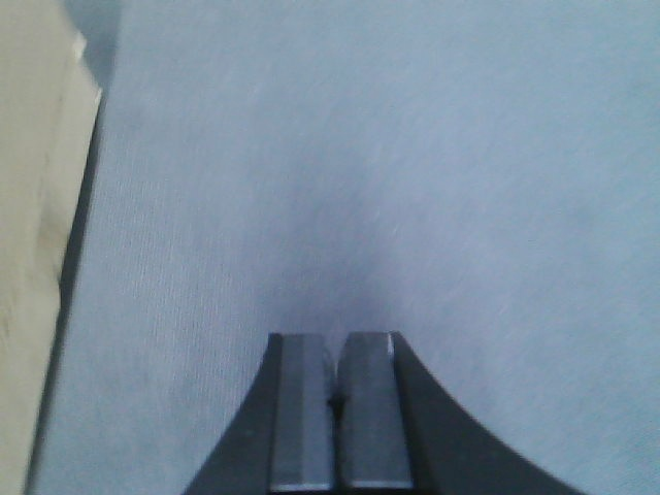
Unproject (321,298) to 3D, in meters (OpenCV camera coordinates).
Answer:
(-0.005, 0.045, 0.336)

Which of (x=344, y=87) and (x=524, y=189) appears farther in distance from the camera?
(x=344, y=87)

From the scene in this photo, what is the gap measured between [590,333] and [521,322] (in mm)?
44

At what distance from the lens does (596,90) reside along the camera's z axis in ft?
1.362

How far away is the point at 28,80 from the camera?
0.246 metres

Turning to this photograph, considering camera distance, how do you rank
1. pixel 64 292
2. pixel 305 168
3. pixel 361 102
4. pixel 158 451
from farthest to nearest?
pixel 361 102
pixel 305 168
pixel 64 292
pixel 158 451

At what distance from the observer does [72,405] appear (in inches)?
11.93

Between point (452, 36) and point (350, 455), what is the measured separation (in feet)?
1.361

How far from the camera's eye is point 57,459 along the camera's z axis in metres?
0.293

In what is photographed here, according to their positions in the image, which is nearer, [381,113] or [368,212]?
[368,212]

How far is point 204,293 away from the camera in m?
0.333

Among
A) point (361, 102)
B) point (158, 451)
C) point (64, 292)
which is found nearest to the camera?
point (158, 451)

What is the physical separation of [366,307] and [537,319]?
11.2cm

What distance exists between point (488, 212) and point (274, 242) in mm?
153

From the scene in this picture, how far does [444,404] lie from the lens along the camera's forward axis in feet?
0.278

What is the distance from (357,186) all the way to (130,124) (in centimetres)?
17.4

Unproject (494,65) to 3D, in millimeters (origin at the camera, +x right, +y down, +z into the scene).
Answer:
(135, -136, 421)

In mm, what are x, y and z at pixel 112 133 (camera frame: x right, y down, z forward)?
(-158, -71, 375)

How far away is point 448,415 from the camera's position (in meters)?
0.082

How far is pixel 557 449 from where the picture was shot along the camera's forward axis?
1.005 feet

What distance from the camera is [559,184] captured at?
37.8 cm

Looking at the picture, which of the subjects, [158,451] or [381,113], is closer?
[158,451]

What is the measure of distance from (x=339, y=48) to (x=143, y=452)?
12.72 inches
